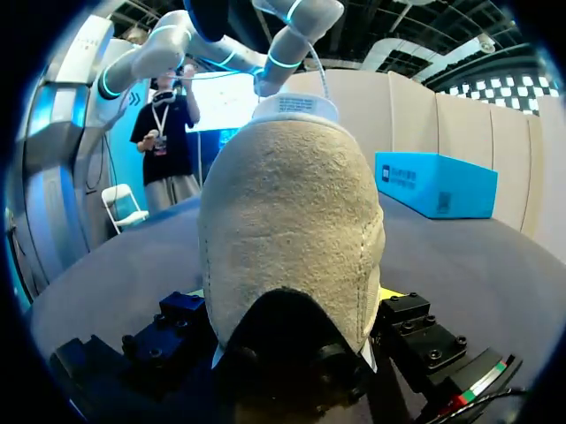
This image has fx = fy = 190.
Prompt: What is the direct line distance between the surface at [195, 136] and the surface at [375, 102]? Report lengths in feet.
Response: Roughly 6.0 feet.

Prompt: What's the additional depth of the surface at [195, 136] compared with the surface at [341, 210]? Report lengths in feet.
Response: The gap is 4.8 feet.

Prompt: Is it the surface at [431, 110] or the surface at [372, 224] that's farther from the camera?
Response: I think the surface at [431, 110].

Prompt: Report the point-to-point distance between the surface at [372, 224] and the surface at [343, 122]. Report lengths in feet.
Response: Somewhere around 6.2 feet.

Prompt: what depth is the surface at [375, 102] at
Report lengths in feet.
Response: Roughly 4.8 feet.

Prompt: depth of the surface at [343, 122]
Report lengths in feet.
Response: Roughly 5.4 feet.

